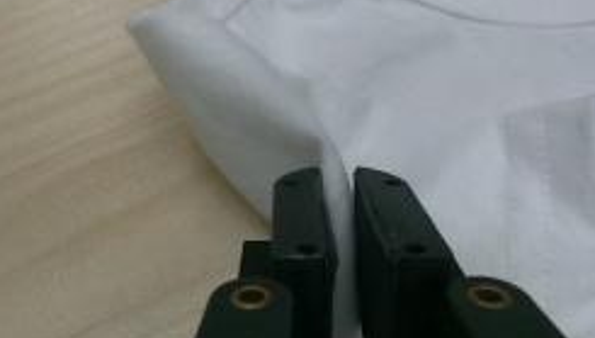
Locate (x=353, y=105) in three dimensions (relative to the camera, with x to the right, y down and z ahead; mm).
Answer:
(13, -15, 125)

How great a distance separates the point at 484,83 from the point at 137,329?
9.8 cm

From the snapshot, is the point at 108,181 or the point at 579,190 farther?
the point at 108,181

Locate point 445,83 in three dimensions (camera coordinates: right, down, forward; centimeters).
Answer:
(3.6, -2.1, 12.9)

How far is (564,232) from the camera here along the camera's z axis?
95 millimetres

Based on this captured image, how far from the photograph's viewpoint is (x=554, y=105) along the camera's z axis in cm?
11.6

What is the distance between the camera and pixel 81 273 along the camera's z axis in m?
0.12

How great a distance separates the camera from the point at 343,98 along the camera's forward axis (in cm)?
12.7

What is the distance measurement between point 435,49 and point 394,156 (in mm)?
43

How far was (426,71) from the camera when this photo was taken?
0.13 m

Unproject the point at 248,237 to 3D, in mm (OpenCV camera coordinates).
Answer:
(-11, 15, 114)

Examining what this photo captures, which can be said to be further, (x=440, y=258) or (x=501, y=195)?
(x=501, y=195)

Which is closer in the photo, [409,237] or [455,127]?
[409,237]

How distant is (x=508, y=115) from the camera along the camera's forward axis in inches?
4.65

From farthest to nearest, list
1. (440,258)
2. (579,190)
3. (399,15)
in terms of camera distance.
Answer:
(399,15), (579,190), (440,258)

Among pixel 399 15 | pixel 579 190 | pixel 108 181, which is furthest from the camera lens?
pixel 399 15

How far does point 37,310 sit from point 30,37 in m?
0.08

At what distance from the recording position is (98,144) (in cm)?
13.4

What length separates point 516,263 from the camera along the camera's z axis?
0.09m

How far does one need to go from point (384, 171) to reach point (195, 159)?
0.05 metres

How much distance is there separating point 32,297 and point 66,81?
0.06 meters

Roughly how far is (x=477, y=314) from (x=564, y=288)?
0.111 ft

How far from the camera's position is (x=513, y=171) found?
105 mm
